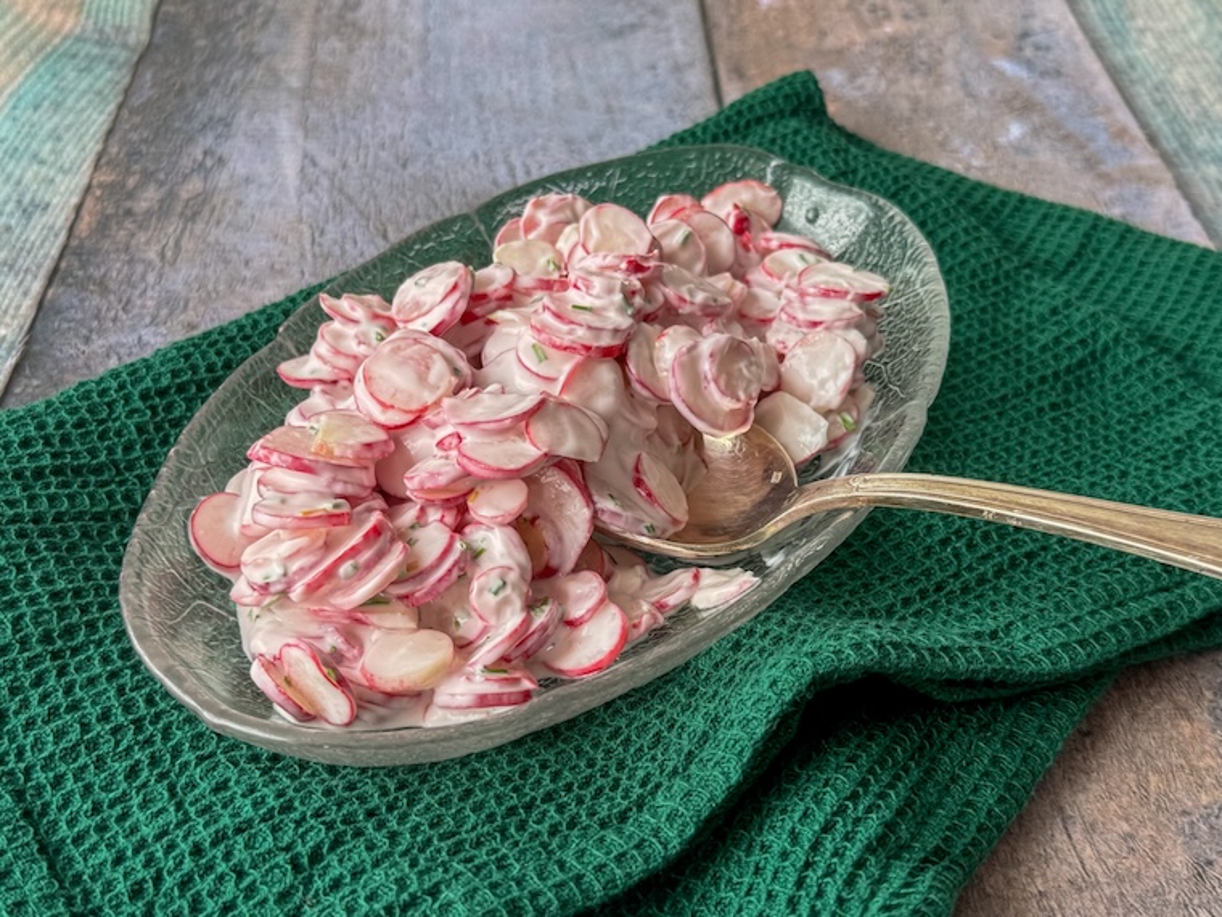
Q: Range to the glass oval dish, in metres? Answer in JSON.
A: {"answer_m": 0.531}
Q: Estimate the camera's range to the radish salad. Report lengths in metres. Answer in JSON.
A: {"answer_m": 0.456}
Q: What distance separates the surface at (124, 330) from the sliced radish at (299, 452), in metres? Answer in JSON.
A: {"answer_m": 0.207}
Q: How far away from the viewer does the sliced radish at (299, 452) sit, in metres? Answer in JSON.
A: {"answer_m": 0.460}
